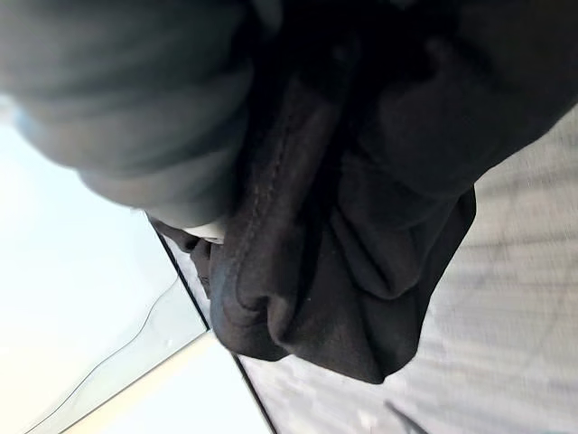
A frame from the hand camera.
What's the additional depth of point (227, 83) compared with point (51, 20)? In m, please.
0.020 m.
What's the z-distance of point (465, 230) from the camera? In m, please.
0.124 m.
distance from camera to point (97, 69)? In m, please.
0.047 m.
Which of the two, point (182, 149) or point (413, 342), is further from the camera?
Point (413, 342).
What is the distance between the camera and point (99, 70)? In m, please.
0.047 m.
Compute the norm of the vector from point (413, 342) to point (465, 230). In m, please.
0.060 m.
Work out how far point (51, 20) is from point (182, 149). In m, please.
0.031 m.
